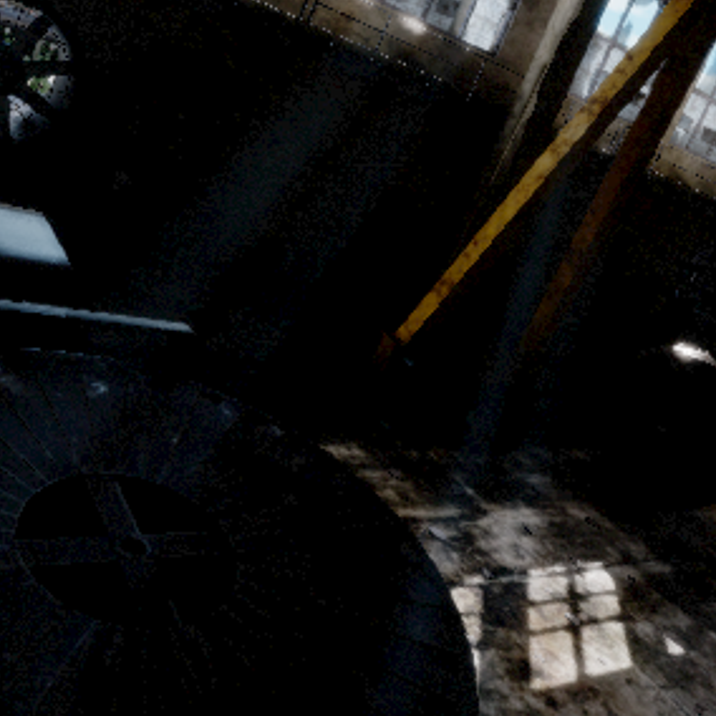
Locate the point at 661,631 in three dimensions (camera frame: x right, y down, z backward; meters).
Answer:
(3.02, 2.59, -8.76)

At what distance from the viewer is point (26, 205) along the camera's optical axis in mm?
9604

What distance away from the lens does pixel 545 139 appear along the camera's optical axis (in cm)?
1148

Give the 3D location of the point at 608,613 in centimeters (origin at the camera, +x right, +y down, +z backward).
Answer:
(247, 240, -864)

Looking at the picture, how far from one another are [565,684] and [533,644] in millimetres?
418

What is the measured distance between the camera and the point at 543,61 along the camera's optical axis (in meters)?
11.0

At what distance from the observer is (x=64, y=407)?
2.88 meters

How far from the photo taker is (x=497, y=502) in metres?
9.80

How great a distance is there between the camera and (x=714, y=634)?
30.1 ft

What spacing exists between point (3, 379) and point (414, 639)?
1.59 meters

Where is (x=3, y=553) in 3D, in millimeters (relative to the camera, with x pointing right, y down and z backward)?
(-899, 466, -2213)

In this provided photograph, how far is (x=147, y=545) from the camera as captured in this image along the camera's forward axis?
8.16 feet

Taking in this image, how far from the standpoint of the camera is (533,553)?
9090 mm

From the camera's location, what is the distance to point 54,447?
267cm
